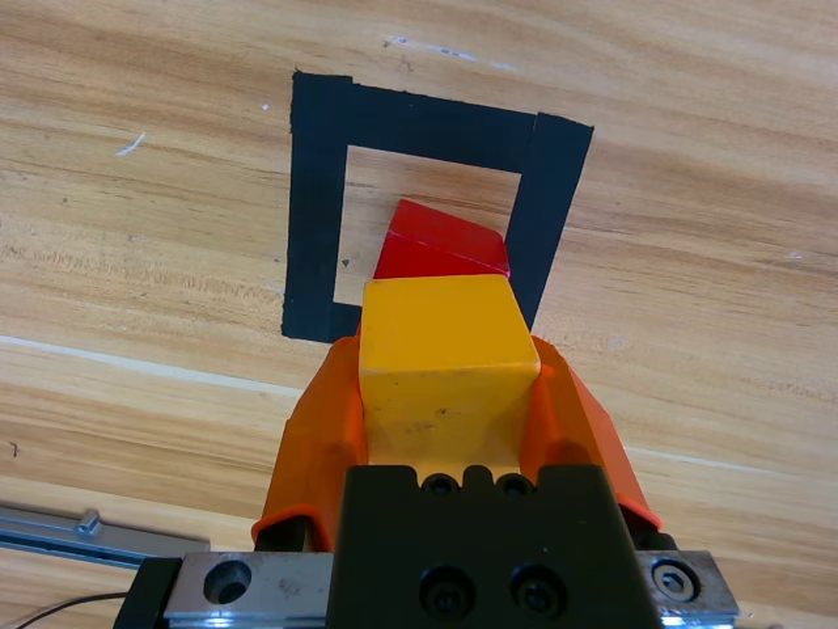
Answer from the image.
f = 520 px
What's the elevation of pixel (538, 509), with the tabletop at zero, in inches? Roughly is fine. It's 5 inches up.
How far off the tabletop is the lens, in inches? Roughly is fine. The camera is at 7 inches.
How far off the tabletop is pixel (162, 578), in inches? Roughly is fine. Its height is 5 inches.
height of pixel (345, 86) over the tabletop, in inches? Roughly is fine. Its height is 0 inches.
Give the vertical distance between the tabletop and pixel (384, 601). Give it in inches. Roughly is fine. Its height is 6 inches.
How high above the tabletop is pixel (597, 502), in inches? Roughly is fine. Its height is 5 inches.
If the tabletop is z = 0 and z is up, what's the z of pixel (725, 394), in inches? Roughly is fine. It's 0 inches up.
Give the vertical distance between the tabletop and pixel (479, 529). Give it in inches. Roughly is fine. It's 5 inches up.
